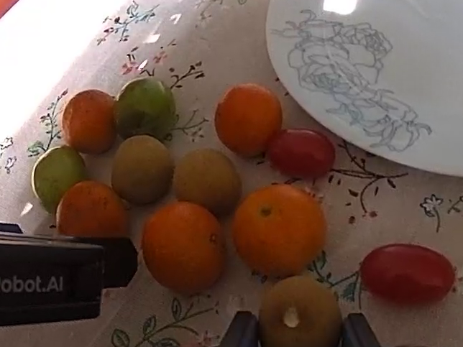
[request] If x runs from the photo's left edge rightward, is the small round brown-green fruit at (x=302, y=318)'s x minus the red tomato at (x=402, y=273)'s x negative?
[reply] yes
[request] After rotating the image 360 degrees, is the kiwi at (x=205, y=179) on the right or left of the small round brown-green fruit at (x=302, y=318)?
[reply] left
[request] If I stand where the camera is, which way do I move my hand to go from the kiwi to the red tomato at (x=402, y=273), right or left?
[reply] right
